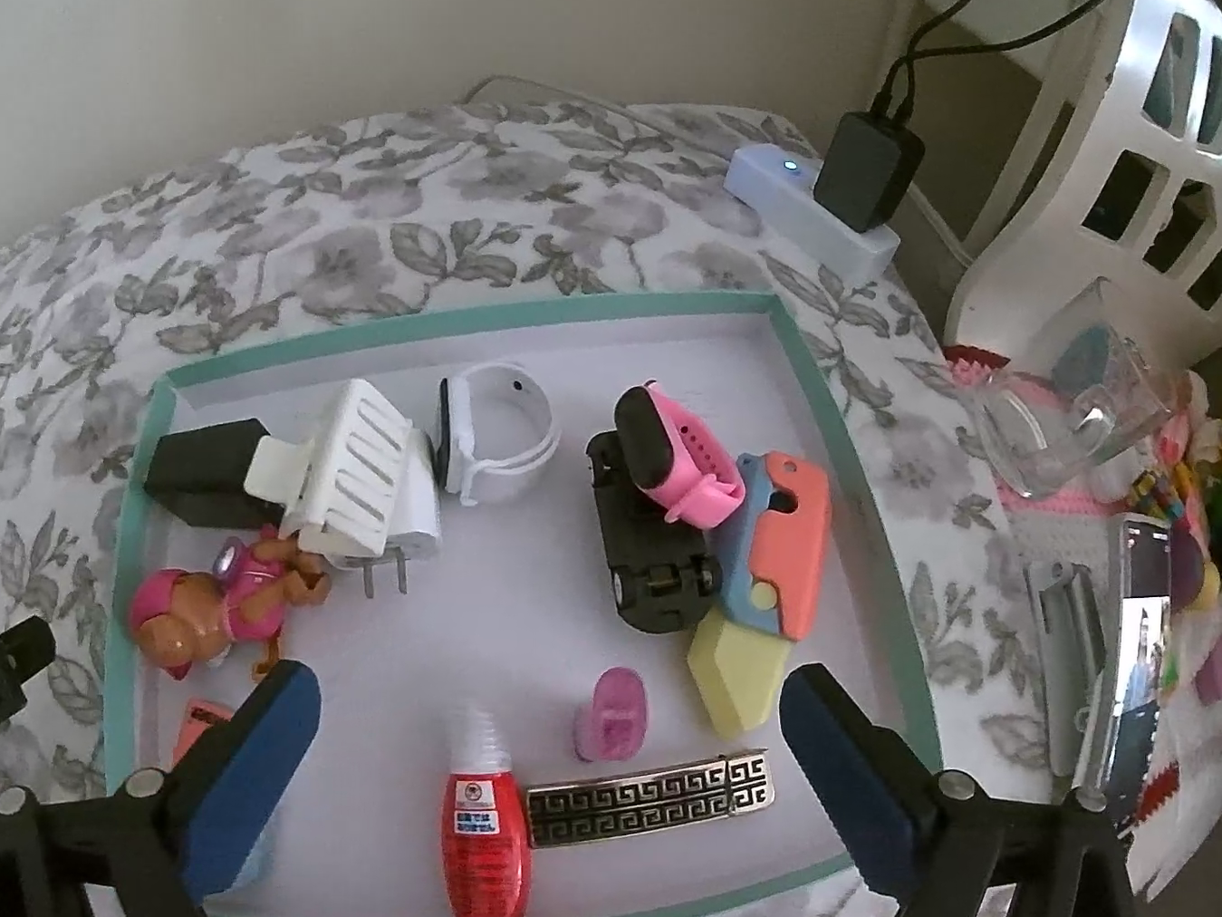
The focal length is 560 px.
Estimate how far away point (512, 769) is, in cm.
17.2
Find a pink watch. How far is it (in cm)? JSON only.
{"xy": [673, 454], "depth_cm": 16.6}
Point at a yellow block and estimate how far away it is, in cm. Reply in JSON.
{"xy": [739, 666], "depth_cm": 17.1}
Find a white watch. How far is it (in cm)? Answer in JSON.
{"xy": [492, 405], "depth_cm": 23.3}
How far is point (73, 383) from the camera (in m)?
0.253
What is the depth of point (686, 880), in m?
0.154
